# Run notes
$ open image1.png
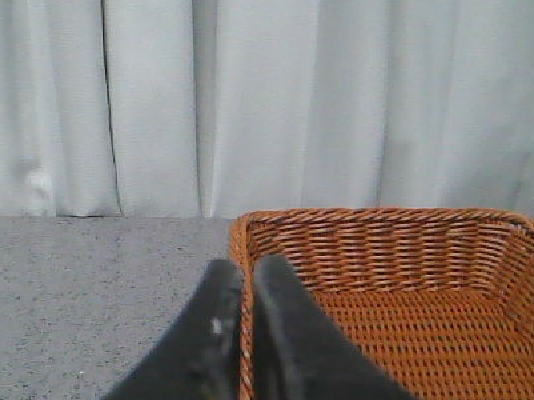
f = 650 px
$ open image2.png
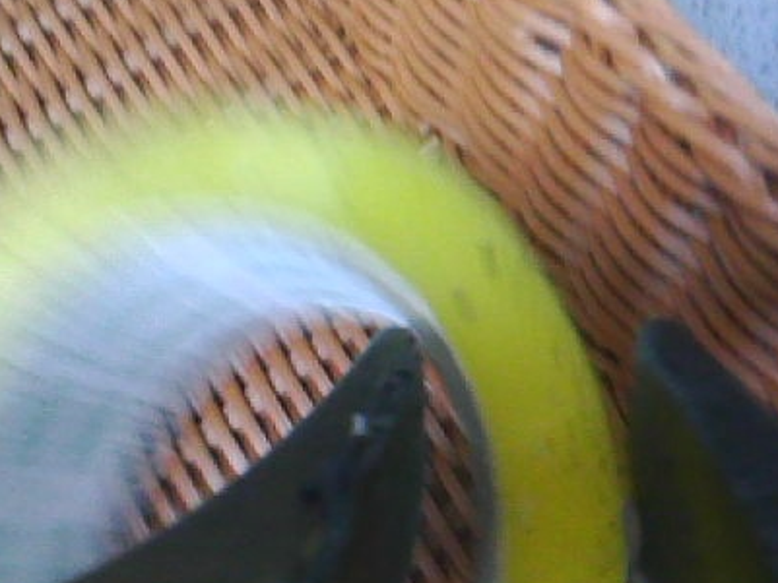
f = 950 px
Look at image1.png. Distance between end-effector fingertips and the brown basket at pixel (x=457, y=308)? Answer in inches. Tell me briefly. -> About 16.6 inches from the brown basket at pixel (x=457, y=308).
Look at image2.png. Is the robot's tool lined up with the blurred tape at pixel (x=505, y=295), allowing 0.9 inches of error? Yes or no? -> yes
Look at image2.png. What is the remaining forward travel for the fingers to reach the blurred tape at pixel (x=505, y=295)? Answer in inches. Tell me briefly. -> The blurred tape at pixel (x=505, y=295) is 0.7 inches ahead.
